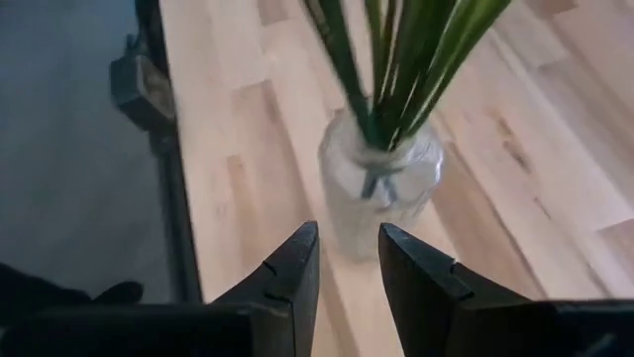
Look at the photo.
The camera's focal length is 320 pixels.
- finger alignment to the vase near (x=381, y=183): 1.3cm to the right and 0.9cm up
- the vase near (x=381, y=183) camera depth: 12.8cm
